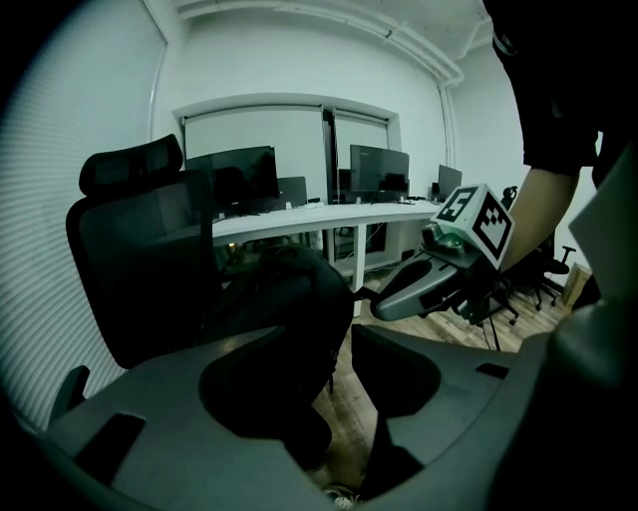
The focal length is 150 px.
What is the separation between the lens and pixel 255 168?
91.3 centimetres

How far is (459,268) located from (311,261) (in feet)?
0.613

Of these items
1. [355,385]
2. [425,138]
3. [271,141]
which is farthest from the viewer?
[425,138]

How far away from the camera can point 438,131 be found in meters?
1.479

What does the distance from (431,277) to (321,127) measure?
1687 mm

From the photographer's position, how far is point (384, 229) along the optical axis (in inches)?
77.07

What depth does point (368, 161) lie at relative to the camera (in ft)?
3.597

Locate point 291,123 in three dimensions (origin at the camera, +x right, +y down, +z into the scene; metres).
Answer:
(-0.258, -1.216, 1.154)

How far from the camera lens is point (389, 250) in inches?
76.88

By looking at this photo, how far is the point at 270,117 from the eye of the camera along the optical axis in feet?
3.535

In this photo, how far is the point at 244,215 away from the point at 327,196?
0.850 metres

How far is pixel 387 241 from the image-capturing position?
1962 millimetres

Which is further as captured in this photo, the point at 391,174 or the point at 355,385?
the point at 391,174

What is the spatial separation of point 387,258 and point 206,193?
6.426 feet

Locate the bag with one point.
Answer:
[289, 289]

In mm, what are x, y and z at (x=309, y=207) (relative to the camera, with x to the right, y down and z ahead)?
(-74, -355, 1152)

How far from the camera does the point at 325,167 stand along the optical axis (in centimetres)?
140.4

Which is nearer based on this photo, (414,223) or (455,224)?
(455,224)
